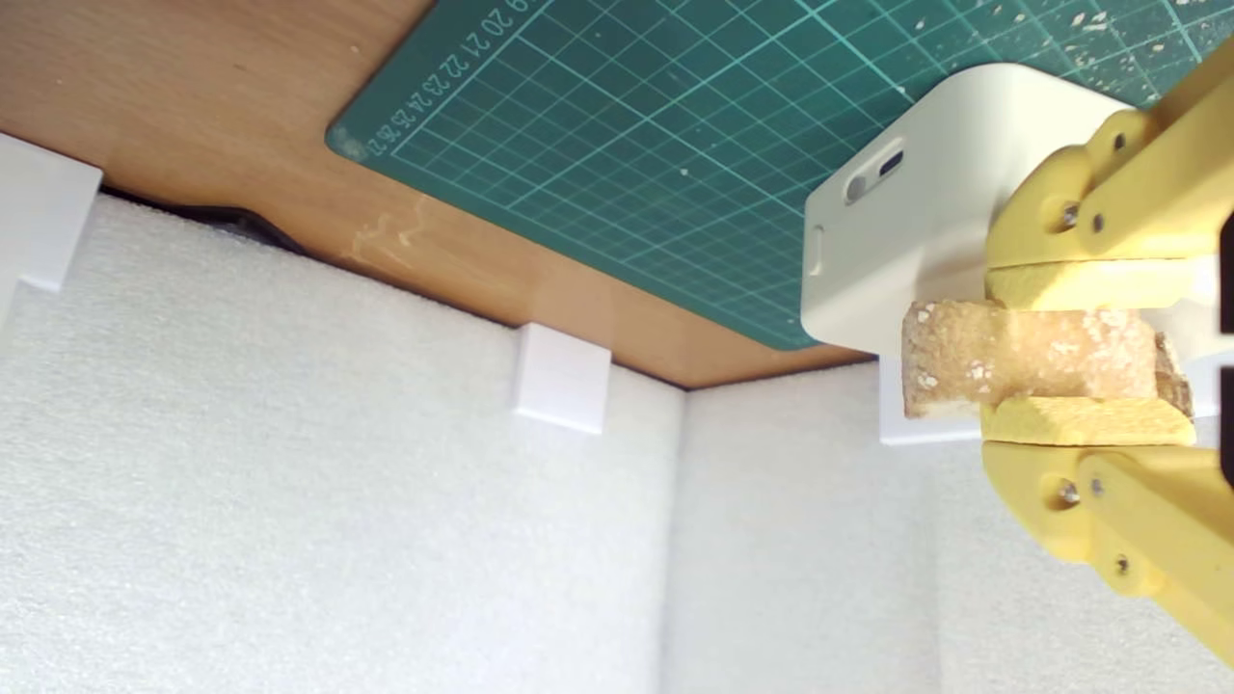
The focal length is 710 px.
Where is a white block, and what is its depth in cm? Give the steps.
Pixel: (563, 362)
Endpoints: (556, 423), (567, 334)
Size in the image = sqrt((567 - 556)^2 + (423 - 334)^2) = 90 px
Physical size ≈ 6.8 cm
Depth = focal length * physical size / size in the image = 710 * 6.8 / 90 = 53.6 cm
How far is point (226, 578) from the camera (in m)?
0.388
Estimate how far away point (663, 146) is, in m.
0.297
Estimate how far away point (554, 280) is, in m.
0.446
